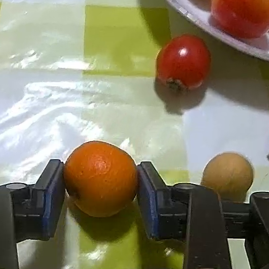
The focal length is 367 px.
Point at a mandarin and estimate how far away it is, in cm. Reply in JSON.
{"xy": [101, 178], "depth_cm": 14.0}
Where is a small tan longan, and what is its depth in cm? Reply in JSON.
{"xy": [228, 175], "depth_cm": 16.7}
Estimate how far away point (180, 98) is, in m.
0.210
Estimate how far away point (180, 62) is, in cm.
19.6
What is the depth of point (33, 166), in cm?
18.3
